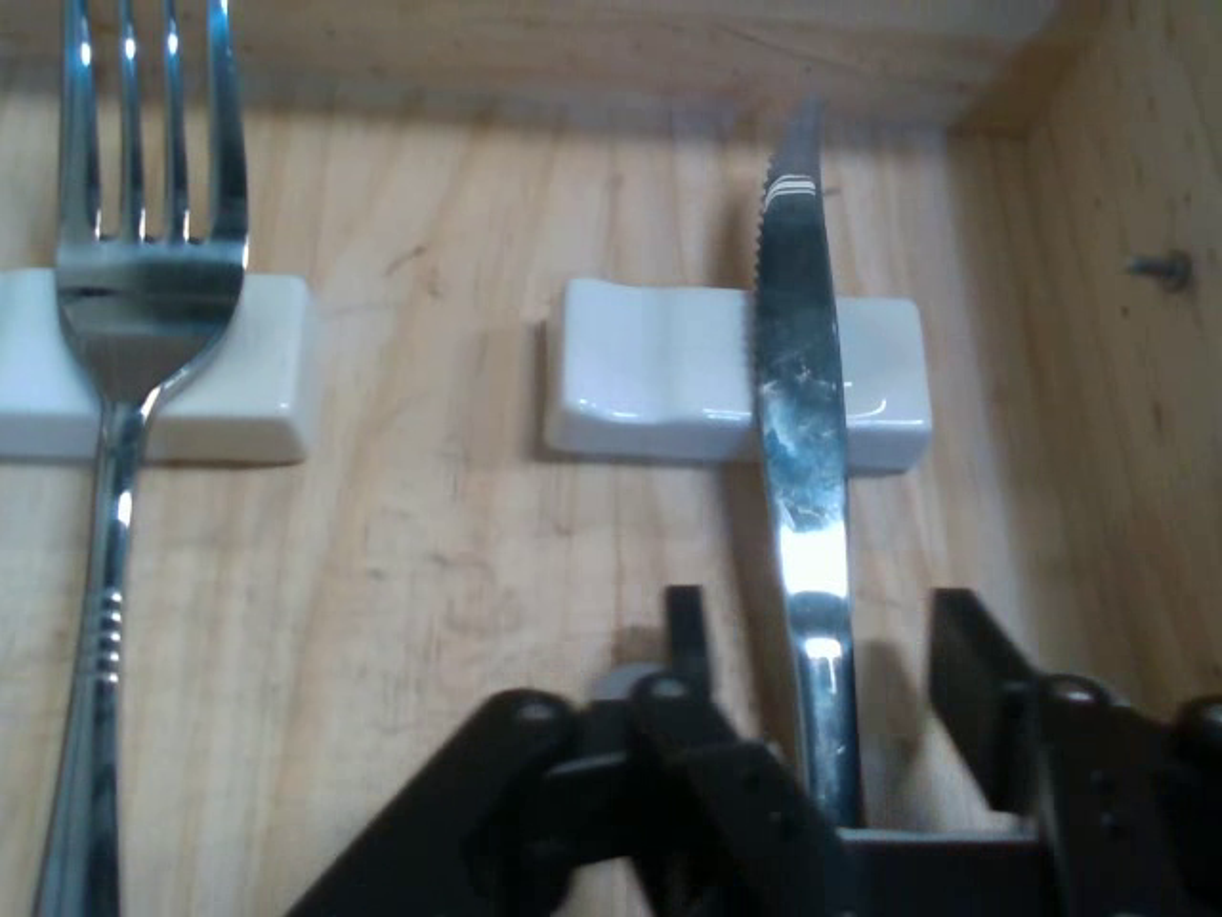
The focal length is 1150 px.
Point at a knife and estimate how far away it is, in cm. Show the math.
Location: (802, 442)
Edge pixels: (764, 470), (846, 465)
Size in the image = √((846 - 764)² + (470 - 465)²) = 82 px
Real size ≈ 1.5 cm
Depth = focal length × real size / size in the image = 1150 × 1.5 / 82 = 21.0 cm
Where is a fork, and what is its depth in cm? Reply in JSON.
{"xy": [117, 383], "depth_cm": 20.1}
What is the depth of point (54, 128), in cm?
24.6
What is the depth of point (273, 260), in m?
0.240
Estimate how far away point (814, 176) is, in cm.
25.0
